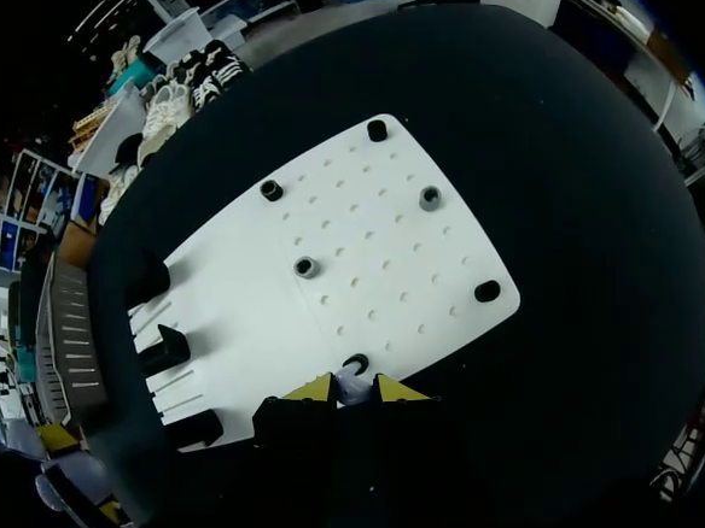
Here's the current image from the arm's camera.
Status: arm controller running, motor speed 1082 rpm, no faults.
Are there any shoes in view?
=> Yes, at the upper left.
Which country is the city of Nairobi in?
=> Kenya.
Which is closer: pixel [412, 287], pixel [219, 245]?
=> Pixel [412, 287] is the nearer one.
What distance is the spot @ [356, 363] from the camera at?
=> It's about 5.0 inches away.
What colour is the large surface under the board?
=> The surface is black.
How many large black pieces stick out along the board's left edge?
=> Three.
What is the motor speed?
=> The motor speed is 1082 rpm.
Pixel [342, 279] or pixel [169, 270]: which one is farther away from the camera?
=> That would be pixel [169, 270].
